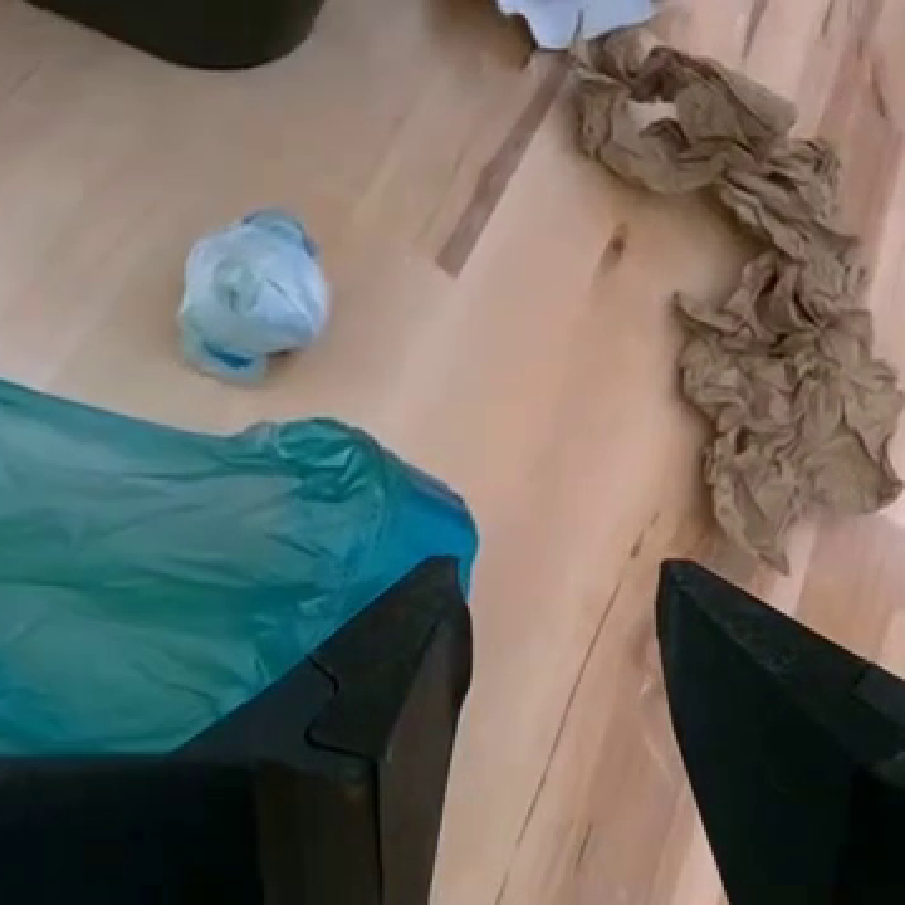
> is the brown scrap at pixel (x=790, y=385) farther than 10 centimetres from the gripper fingertips, measured straight-line?
a. Yes
b. No
a
> hey, in this photo is the teal bag at pixel (x=8, y=574) on the left or right side of the brown scrap at pixel (x=790, y=385)?
a. left
b. right
a
> Is it true that advancing the gripper 10 centimetres would make its fingertips undershoot the teal bag at pixel (x=8, y=574)?
a. Yes
b. No
b
